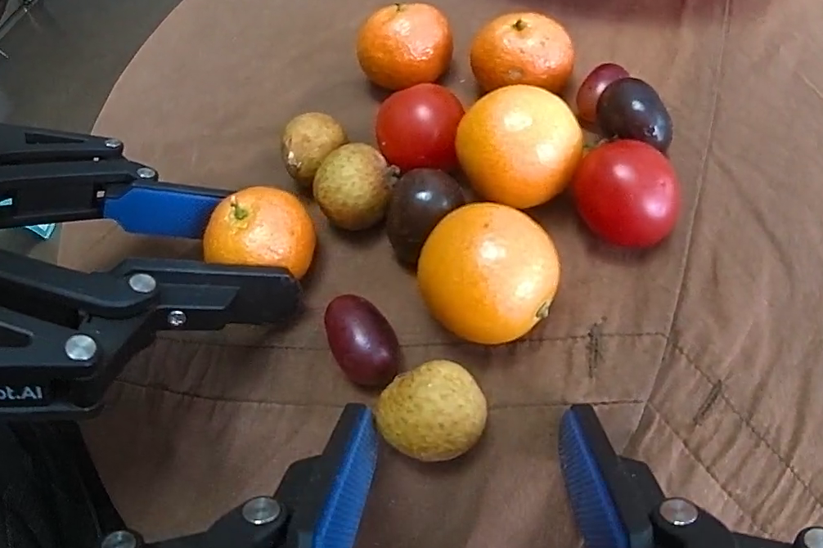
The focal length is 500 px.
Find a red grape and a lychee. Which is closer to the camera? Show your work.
Red grape: pixel (361, 339), depth ~ 13.3 cm
Lychee: pixel (432, 409), depth ~ 11.3 cm
Depths: 11.3 < 13.3
Answer: lychee
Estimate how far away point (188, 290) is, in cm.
11.9
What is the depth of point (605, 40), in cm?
19.7
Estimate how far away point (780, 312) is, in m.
0.129
